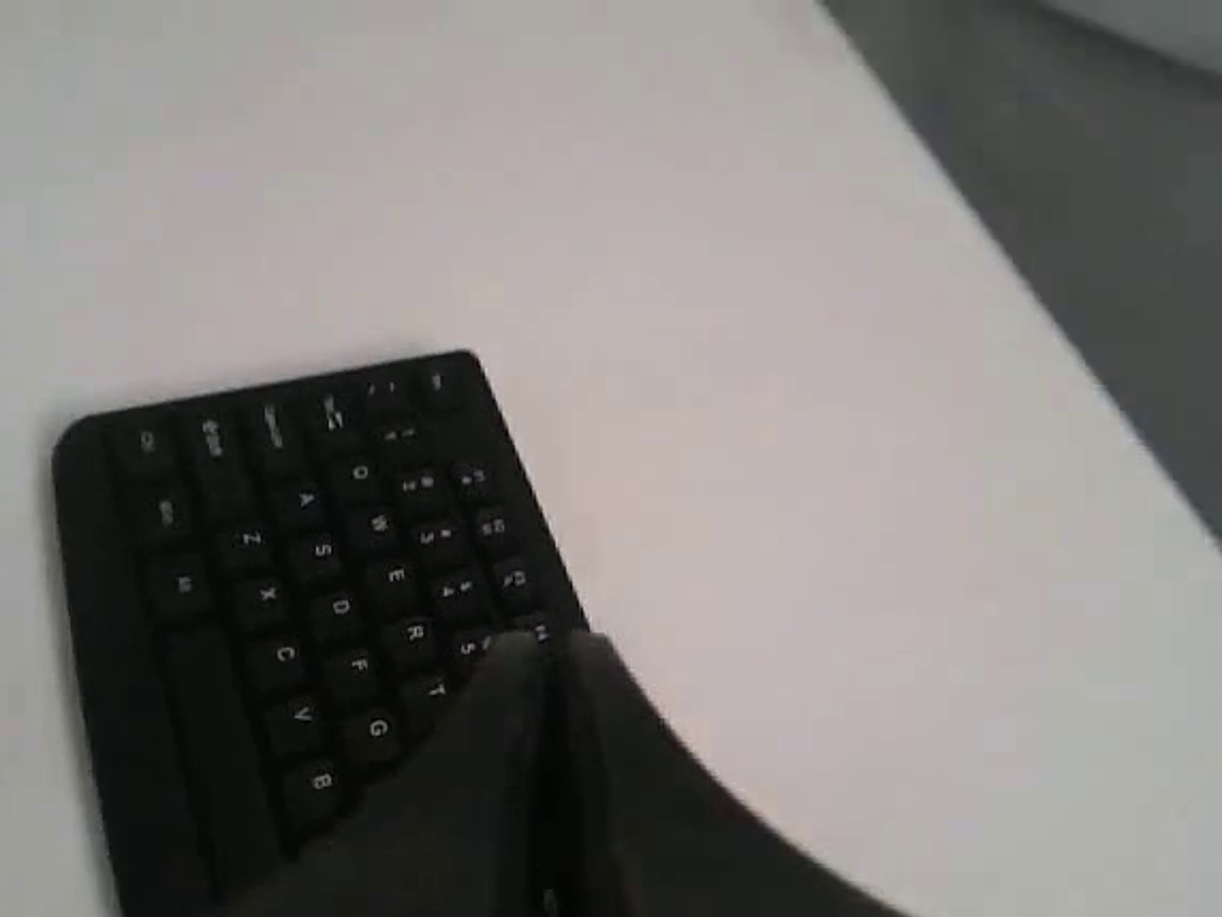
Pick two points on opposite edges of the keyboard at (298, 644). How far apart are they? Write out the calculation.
True size ~ 14.5 cm
Endpoints: (79, 687), (574, 592)
Size in pixels = sqrt((574 - 79)**2 + (687 - 592)**2) = 504 px
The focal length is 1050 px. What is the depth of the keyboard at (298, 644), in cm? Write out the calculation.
Depth = focal length * true size / size in pixels = 1050 * 14.5 / 504 = 30.2 cm
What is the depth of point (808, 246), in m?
0.46
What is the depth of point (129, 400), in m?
0.35
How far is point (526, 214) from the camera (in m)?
0.43
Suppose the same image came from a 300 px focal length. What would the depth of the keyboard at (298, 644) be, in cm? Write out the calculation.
Depth = focal length * true size / size in pixels = 300 * 14.5 / 504 = 8.6 cm
